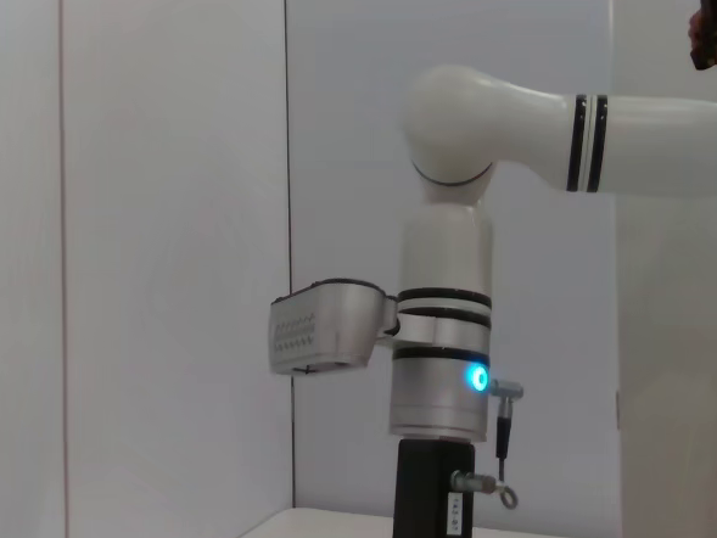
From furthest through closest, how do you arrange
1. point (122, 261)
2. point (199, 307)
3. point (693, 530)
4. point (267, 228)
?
1. point (693, 530)
2. point (267, 228)
3. point (199, 307)
4. point (122, 261)

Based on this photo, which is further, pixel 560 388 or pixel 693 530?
pixel 693 530

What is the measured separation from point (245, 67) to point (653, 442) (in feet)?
4.70

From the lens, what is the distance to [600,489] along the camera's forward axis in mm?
838

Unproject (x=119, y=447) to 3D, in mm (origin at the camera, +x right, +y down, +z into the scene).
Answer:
(-203, 152, 633)

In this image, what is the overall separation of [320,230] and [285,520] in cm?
35.4

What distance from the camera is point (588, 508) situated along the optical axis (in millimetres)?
839

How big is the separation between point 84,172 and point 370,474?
50.7cm

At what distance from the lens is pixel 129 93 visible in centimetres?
66.5

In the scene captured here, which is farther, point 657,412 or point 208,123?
point 657,412

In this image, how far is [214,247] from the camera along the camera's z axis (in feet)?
2.57

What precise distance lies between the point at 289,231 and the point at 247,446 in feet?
0.91

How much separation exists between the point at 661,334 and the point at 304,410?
1194 mm

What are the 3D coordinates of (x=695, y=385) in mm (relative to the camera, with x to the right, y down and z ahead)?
(805, 278, 1802)

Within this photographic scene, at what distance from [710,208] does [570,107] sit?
148.4 centimetres

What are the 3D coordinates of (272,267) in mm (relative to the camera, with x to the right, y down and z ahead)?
(-106, -2, 905)

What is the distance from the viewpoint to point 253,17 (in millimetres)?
889

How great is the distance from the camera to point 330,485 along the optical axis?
92.1 centimetres

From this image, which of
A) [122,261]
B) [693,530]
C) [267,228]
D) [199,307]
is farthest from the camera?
[693,530]

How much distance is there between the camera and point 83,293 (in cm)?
59.9

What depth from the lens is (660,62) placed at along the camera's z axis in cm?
181.8

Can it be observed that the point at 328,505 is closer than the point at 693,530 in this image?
Yes

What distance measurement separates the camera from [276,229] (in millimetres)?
920
